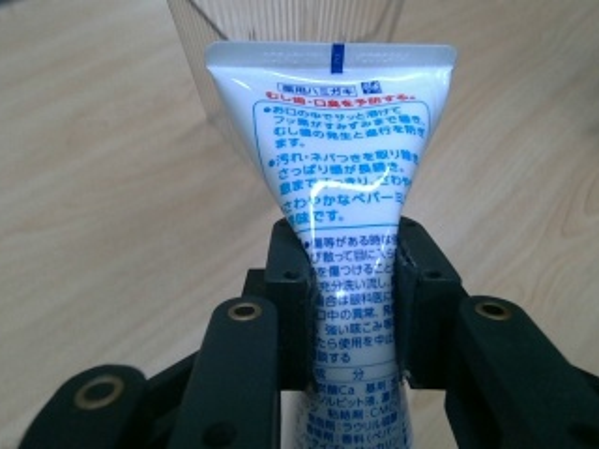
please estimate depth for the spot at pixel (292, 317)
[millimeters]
The camera is 79 millimeters from the spot at pixel (292, 317).
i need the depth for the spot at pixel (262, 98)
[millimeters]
Looks like 93 millimeters.
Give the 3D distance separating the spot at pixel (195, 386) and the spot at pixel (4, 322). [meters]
I'd say 0.241 meters.
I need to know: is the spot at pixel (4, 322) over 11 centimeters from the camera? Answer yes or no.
yes
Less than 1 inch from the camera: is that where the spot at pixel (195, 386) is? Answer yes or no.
no
